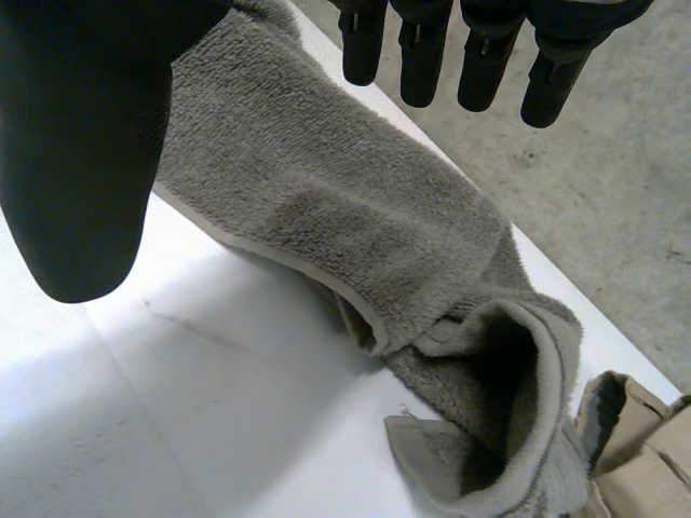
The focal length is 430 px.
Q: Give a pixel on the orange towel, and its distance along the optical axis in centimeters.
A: not found
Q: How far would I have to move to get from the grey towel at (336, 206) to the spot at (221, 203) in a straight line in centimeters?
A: 6.4 cm
